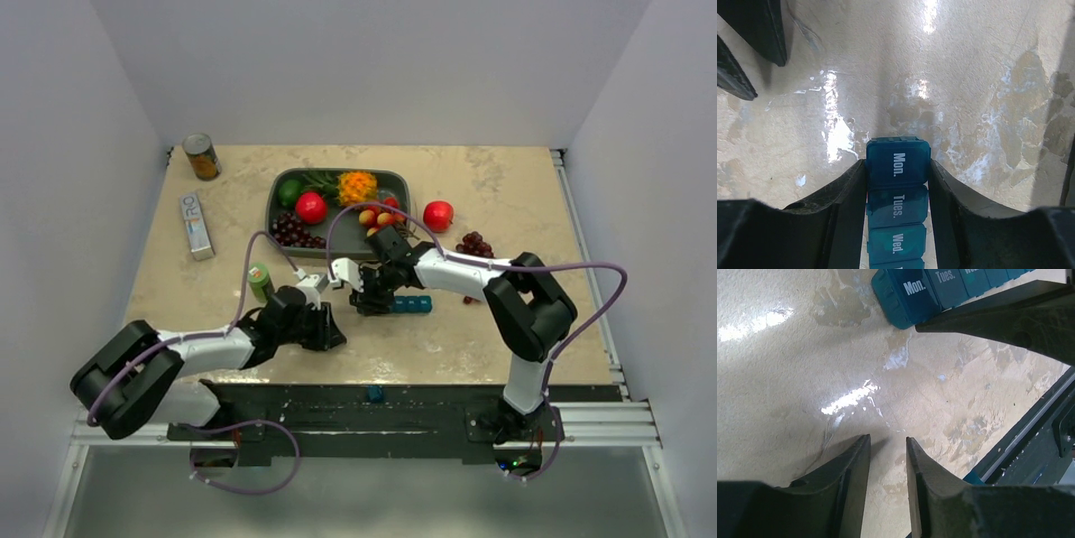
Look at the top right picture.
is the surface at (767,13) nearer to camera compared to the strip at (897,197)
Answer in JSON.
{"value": true}
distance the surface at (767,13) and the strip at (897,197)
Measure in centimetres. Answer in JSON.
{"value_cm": 12.0}
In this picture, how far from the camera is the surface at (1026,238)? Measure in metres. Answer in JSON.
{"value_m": 0.041}
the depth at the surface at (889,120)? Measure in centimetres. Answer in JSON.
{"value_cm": 15.4}
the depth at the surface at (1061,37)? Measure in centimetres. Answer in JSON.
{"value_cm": 14.4}
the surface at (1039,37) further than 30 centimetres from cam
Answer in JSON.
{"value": false}
